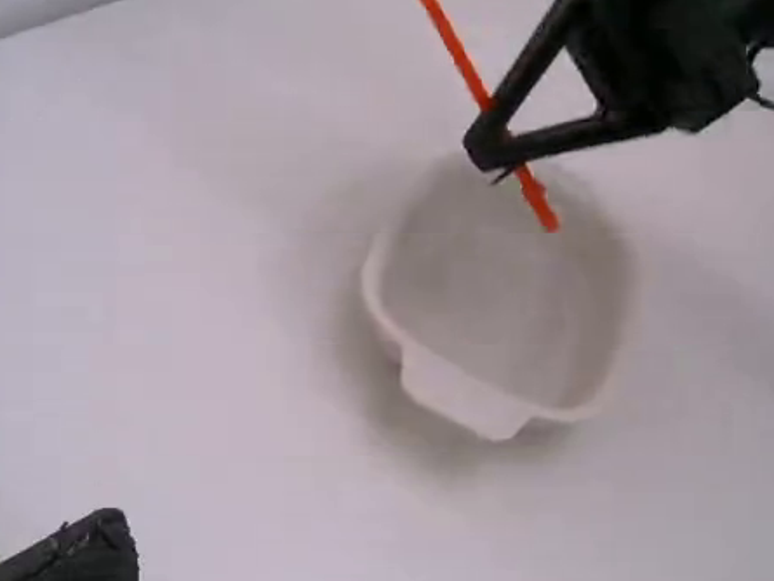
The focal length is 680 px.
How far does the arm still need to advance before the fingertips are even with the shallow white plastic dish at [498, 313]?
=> roughly 11.3 inches
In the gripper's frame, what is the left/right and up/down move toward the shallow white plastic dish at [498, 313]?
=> right: 0.7 inches; down: 4.5 inches
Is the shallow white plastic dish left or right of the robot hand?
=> right
